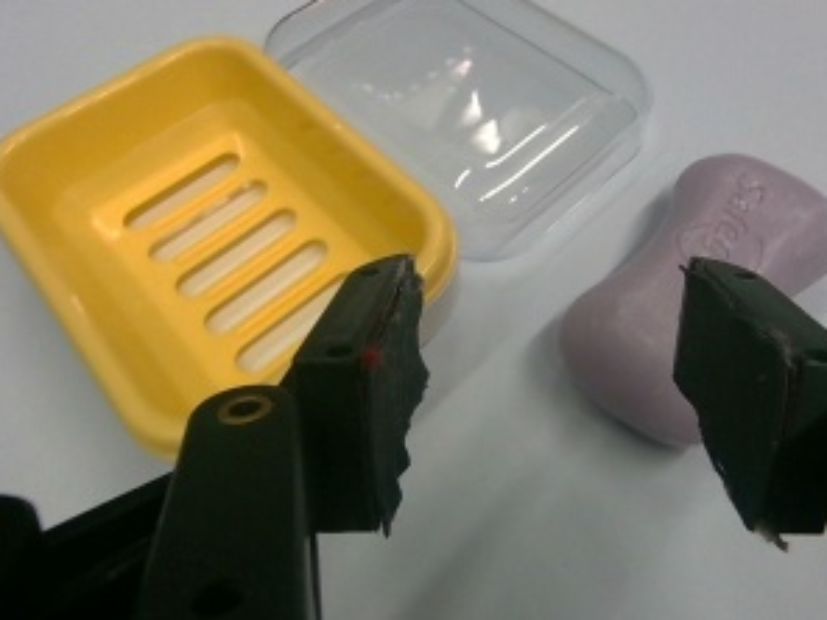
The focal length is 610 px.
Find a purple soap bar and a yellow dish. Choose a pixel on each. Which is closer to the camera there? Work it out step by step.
Purple soap bar: pixel (752, 219), depth ≈ 16.6 cm
Yellow dish: pixel (191, 199), depth ≈ 20.1 cm
Depths: 16.6 < 20.1
Answer: purple soap bar
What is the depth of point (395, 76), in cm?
24.2
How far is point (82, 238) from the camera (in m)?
0.19
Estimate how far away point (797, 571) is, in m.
0.15
